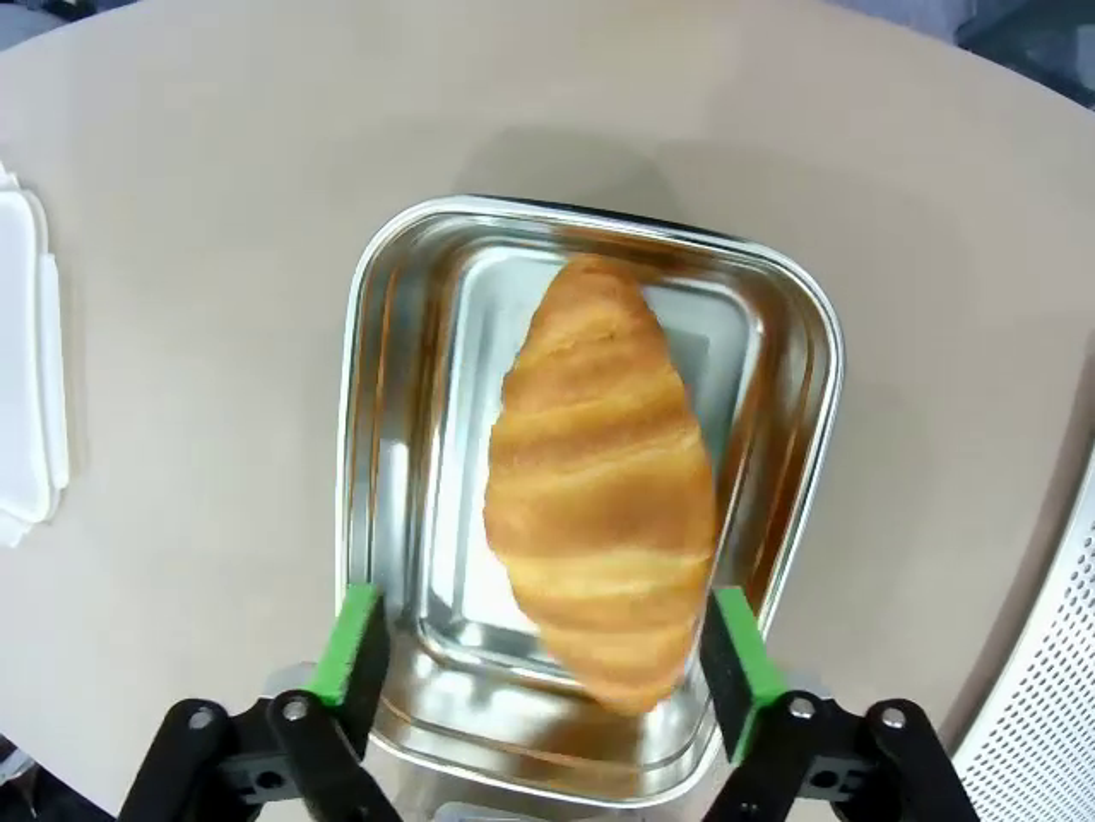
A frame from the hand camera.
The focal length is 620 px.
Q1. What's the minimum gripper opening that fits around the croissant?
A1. That'd be about 6.7cm.

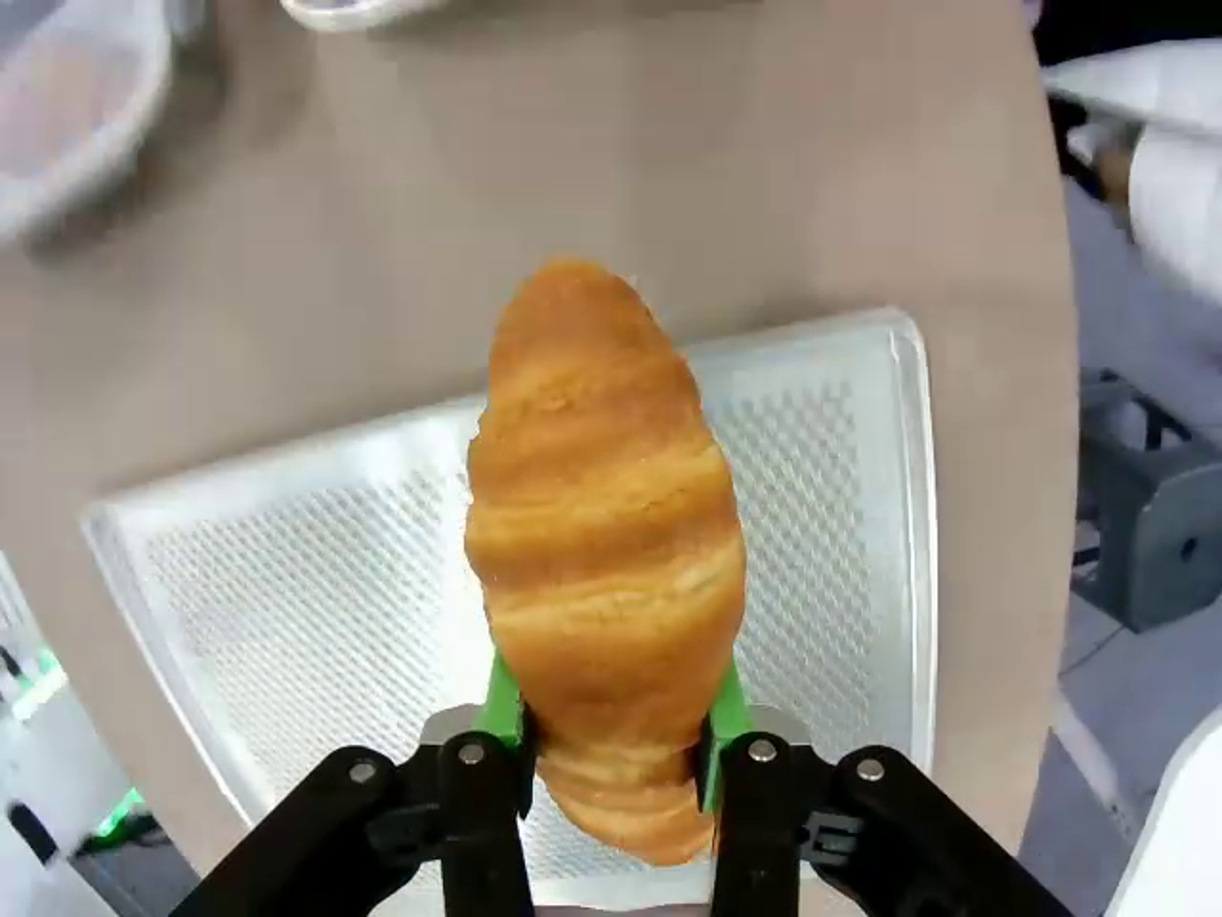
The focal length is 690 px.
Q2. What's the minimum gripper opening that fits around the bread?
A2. That'd be about 4.8cm.

